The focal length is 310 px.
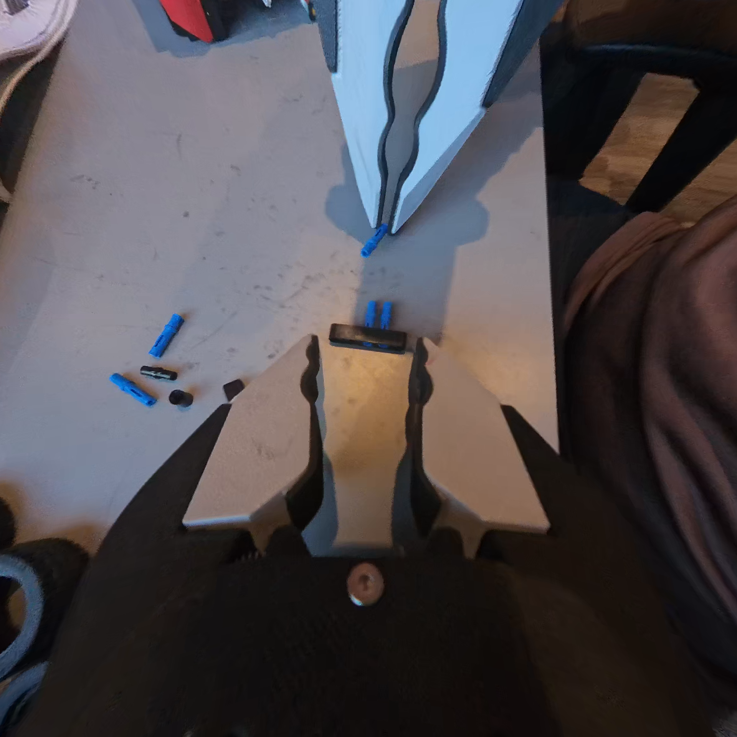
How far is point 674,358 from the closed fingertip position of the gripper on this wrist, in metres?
0.164

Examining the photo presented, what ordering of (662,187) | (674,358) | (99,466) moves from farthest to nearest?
(662,187) → (674,358) → (99,466)

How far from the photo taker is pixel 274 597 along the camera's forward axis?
4.8 centimetres

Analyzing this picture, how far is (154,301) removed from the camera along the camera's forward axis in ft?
0.546

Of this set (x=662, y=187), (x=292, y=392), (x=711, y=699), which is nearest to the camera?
(x=292, y=392)

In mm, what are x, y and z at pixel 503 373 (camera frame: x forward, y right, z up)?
(158, 69, -3)

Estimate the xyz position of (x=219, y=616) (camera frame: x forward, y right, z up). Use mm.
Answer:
(46, -22, -37)

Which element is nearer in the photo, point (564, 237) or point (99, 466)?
point (99, 466)

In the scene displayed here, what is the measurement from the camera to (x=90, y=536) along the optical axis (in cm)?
13.6

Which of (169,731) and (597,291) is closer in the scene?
(169,731)

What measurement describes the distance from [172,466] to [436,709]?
68mm

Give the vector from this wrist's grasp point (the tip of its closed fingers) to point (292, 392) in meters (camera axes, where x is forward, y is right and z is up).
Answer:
(-0.056, -0.024, -0.023)

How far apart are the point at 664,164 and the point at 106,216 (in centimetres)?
51.1

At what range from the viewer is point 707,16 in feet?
0.724

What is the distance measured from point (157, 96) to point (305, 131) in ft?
0.339

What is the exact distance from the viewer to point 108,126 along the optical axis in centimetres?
19.8

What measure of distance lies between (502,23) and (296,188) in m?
0.122

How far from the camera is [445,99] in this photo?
122 mm

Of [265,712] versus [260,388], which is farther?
[260,388]

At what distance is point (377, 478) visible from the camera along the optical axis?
14.4 cm

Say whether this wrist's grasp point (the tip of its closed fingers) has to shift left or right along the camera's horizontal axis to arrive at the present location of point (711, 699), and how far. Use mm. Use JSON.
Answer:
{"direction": "right", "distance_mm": 228}

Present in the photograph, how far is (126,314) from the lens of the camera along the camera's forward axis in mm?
164

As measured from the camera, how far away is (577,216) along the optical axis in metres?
0.287

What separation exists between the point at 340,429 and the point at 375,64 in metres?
0.149

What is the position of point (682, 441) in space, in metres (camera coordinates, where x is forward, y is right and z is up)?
(0.157, 0.160, -0.037)

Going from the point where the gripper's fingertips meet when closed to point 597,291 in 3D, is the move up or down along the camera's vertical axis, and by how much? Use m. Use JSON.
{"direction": "up", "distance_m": 0.045}

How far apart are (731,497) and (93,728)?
8.89 inches
